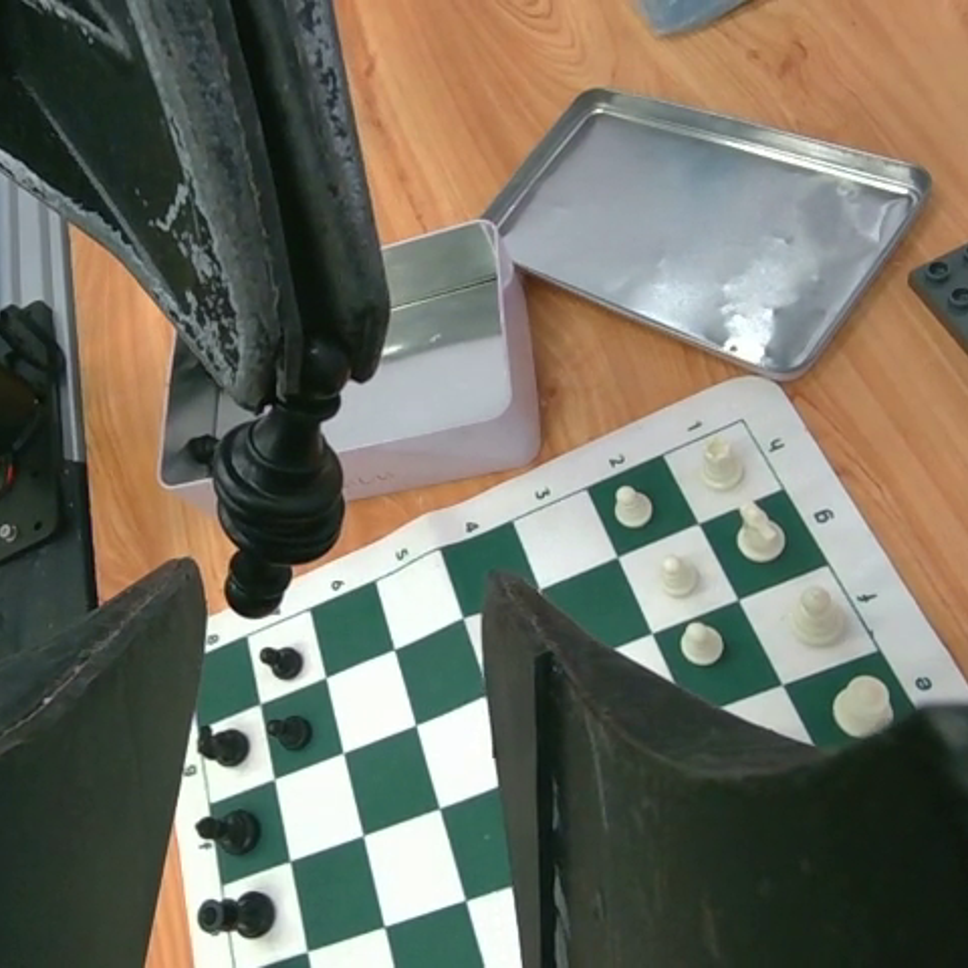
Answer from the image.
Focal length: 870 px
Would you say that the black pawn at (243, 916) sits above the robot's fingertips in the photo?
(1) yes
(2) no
2
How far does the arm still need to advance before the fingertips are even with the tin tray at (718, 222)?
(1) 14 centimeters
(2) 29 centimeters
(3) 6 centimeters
2
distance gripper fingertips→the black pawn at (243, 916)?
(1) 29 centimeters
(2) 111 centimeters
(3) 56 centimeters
1
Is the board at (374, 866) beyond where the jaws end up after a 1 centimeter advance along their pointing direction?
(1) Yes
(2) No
1
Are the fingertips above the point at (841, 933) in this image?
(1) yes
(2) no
1
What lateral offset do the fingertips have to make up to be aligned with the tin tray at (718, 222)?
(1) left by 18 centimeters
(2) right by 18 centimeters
2
